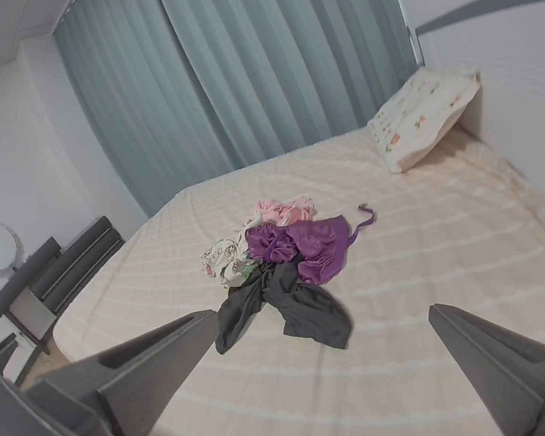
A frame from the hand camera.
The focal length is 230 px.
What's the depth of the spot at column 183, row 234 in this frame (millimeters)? 1138 millimeters
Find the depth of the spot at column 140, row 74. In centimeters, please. 181.7 centimeters
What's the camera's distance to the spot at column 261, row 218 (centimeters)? 64.0 centimeters
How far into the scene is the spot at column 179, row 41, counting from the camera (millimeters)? 1553 millimeters
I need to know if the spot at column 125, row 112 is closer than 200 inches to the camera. yep
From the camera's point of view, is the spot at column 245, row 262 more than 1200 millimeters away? nope
